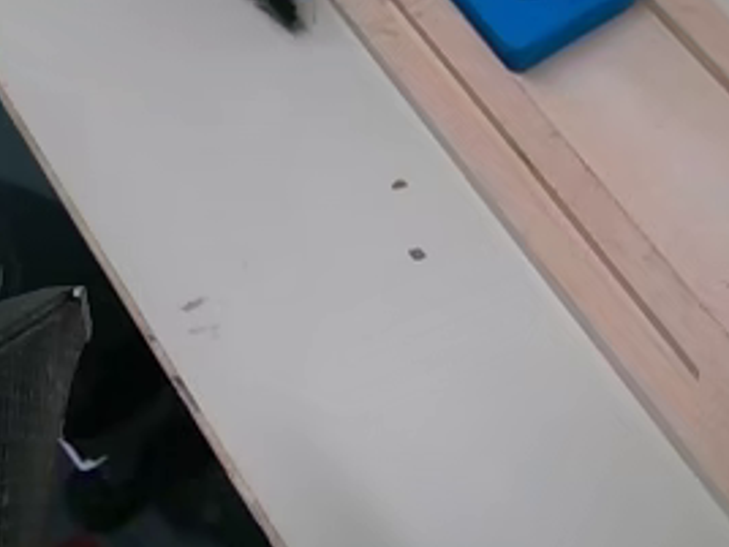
viewer distance to the spot at column 659, row 123 = 21 cm.
distance from camera to the spot at column 493, row 371 = 20 cm.
the spot at column 480, row 107 depth value = 22 cm.
